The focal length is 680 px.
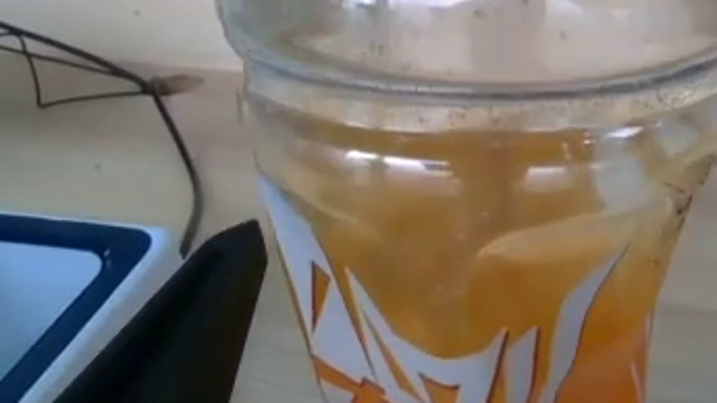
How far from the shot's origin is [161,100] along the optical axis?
22.38 inches

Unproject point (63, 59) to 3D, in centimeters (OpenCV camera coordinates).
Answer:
(-25.6, -12.4, 66.4)

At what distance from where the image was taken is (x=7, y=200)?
450 mm

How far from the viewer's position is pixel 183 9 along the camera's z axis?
1.990 feet

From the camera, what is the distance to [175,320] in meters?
0.099

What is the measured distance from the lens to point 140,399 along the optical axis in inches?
3.39

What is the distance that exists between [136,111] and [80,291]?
1.163ft

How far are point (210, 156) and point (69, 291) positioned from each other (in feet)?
0.819

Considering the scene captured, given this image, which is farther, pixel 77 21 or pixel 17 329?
pixel 77 21

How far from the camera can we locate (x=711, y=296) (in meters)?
0.279

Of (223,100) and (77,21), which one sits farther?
(77,21)

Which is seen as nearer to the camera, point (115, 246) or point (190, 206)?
point (115, 246)

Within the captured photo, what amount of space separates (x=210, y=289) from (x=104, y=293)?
0.419 feet

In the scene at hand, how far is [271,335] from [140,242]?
8.0 cm

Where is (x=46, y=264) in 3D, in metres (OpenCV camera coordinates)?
(-0.100, 0.022, 0.240)

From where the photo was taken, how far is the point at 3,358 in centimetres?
20.9

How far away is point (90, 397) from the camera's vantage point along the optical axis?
0.085 m

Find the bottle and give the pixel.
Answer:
(497, 310)
